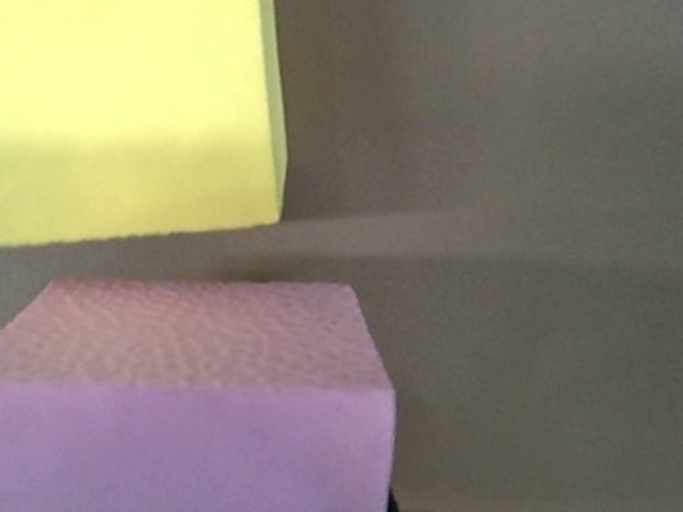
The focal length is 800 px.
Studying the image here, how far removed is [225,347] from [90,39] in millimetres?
64

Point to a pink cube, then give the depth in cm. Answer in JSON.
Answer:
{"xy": [168, 429], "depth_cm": 10.2}

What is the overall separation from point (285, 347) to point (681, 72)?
136mm

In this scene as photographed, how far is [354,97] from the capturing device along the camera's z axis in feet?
0.658

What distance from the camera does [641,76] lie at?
20.2cm

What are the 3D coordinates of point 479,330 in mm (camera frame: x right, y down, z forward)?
(36, 20, 221)

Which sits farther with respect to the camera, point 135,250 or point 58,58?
point 135,250

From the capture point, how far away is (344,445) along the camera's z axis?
10.4 cm

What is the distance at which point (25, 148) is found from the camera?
5.76 inches

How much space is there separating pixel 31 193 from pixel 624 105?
0.473 feet

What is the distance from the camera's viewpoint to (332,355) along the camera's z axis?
0.119 m

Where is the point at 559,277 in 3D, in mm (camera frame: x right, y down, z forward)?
(56, 5, 218)

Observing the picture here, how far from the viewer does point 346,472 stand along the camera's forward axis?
105 mm

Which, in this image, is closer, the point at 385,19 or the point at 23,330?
the point at 23,330

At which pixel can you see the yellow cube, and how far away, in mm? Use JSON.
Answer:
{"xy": [109, 60], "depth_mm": 142}

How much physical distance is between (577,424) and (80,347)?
0.520 feet

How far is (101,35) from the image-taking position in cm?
14.0

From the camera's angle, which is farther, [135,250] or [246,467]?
[135,250]

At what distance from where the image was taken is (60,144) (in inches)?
5.76
